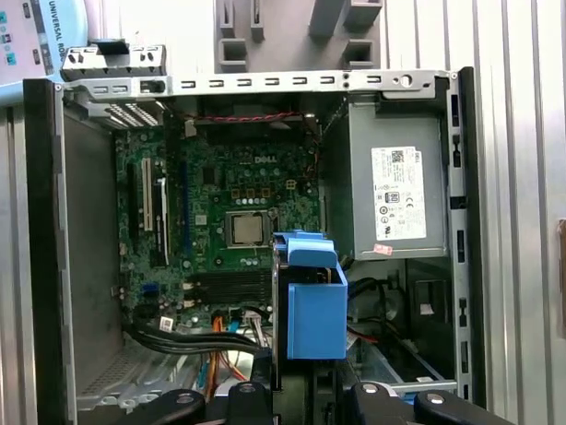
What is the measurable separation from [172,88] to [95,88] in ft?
0.197

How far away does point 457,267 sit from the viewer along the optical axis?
29.8 cm

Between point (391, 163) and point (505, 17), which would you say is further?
point (505, 17)

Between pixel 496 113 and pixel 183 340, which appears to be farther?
pixel 496 113

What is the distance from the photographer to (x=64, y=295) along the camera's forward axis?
0.935ft

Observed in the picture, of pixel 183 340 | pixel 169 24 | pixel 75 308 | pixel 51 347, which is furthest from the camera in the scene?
pixel 169 24

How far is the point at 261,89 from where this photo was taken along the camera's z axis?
0.288 metres

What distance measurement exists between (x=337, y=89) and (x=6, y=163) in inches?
16.56

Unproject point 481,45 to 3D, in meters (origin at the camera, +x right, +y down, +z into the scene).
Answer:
(0.259, -0.217, 0.474)

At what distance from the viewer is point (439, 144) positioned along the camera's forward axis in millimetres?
309

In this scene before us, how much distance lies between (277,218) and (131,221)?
6.81 inches

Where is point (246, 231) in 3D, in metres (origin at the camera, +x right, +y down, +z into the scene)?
(-0.044, 0.023, 0.436)

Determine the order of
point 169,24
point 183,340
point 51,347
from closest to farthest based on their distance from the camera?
point 51,347, point 183,340, point 169,24

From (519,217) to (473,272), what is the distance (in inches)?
9.31

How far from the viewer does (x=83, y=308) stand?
1.152ft

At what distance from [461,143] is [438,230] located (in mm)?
74

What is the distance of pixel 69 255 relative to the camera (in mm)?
290

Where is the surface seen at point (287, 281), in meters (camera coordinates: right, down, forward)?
(0.001, 0.024, 0.125)

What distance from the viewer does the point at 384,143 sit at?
30.8 cm

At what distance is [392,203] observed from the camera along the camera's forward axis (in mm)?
307

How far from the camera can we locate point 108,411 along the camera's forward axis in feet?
0.969

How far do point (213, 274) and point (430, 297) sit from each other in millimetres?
244

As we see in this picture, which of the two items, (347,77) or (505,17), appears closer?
(347,77)
